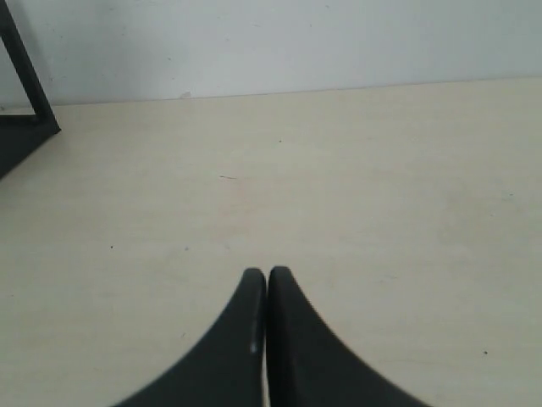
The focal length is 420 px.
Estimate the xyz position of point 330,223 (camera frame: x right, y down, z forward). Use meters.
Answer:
(0.059, 0.036, 0.404)

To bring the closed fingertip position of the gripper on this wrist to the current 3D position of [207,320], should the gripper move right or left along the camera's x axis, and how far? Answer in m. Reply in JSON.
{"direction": "left", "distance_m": 0.048}

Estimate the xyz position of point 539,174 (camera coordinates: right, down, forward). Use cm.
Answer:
(27.8, -1.3, 43.4)

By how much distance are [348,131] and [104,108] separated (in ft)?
1.35

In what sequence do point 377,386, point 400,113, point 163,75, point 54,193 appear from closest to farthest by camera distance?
point 377,386
point 54,193
point 400,113
point 163,75

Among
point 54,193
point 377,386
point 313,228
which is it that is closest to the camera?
point 377,386

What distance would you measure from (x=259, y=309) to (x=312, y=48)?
23.20 inches

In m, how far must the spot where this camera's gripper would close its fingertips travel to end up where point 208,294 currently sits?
0.24

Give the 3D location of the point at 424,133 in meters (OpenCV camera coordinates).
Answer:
(0.193, -0.066, 0.524)

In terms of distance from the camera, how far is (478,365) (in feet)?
0.90

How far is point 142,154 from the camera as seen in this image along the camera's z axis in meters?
0.56

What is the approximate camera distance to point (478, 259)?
34.8 centimetres

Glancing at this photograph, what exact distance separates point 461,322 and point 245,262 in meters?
0.18

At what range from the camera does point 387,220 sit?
1.312ft

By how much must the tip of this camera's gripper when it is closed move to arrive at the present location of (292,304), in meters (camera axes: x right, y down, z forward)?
(0.006, -0.005, -0.027)

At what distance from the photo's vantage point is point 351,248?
0.37 m

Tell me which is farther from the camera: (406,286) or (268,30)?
(268,30)

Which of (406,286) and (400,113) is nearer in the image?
(406,286)

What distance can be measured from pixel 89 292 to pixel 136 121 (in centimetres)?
34.4

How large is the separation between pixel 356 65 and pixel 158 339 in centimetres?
48.9

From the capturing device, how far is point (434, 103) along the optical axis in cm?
58.8

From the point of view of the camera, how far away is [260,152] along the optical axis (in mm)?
529

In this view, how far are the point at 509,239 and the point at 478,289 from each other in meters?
0.07

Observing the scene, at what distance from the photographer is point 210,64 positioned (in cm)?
65.9

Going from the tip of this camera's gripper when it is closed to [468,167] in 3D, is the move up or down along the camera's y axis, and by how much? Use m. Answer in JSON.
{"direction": "up", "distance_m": 0.052}

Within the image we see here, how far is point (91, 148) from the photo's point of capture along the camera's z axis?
58.5 centimetres

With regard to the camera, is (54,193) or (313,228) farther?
(54,193)
